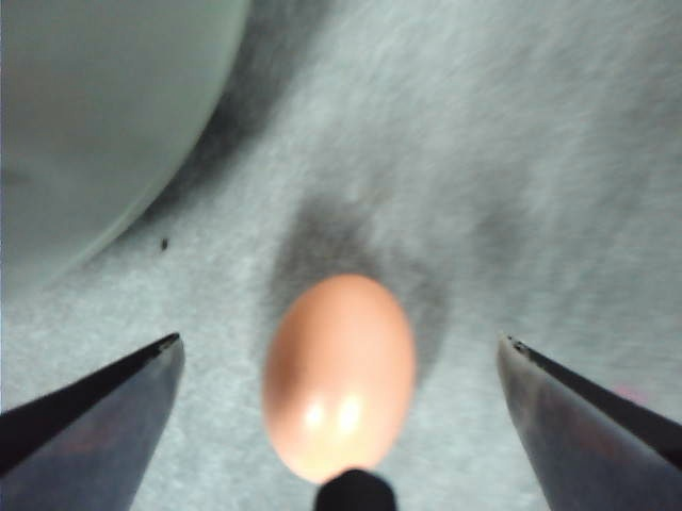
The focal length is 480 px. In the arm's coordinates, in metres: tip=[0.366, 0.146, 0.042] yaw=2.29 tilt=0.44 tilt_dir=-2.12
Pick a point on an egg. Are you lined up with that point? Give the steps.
Egg: at (339, 364)
Going straight down, the gripper lands at: (349, 346)
Gap right in the image ≈ -0.002 m
Gap up in the image ≈ -0.004 m
Image right, in the arm's axes = (cos(yaw), sin(yaw)) = (cos(2.29), sin(2.29)) = (-0.659, 0.752)
Image up, in the arm's axes = (-sin(yaw), cos(yaw)) = (-0.752, -0.659)
Move = gap right × image right + gap up × image up = -0.002 × (-0.659, 0.752) + (-0.004) × (-0.752, -0.659) = (0.004, 0.001) m
Goal = tip + move = (0.366, 0.146) + (0.004, 0.001) = (0.370, 0.147) m
Length of the move = √(0.004² + 0.001²) = 0.004 m
Lined up (within 0.02 m)? 0.004 < 0.02, so yes
